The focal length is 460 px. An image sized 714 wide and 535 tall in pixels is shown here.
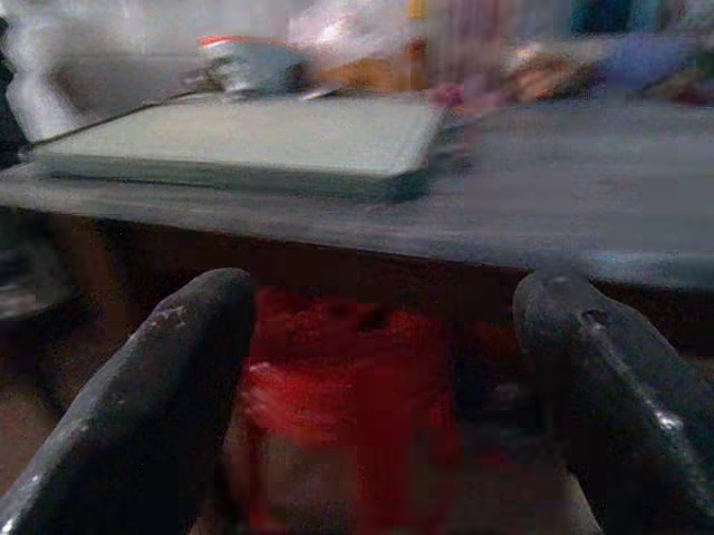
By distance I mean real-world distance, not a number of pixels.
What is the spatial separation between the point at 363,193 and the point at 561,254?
0.14 metres

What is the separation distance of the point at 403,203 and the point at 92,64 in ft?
2.65

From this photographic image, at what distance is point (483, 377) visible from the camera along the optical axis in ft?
2.94

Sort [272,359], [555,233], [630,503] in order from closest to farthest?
[630,503]
[555,233]
[272,359]

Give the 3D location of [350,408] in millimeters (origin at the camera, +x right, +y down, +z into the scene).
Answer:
(-11, 164, 534)

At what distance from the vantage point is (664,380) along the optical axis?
0.199ft

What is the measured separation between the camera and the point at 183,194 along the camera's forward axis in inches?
14.55

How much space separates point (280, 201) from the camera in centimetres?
34.9

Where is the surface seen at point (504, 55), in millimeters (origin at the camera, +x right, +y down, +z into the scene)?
(187, -276, 583)

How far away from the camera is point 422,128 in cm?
44.8

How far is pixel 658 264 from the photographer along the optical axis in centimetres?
26.9

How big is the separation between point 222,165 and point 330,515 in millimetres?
670

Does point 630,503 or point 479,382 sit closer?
point 630,503

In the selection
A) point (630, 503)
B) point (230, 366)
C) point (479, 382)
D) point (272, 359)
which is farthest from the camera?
point (479, 382)

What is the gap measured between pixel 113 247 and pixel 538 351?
40.3cm

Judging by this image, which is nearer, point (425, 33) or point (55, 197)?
point (55, 197)

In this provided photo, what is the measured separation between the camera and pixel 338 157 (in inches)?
14.59

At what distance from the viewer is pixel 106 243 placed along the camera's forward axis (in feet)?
1.31

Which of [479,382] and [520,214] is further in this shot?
[479,382]

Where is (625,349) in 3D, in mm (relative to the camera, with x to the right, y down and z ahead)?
(38, 12, 66)

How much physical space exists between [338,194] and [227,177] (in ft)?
0.31

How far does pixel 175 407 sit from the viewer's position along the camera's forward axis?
62 millimetres
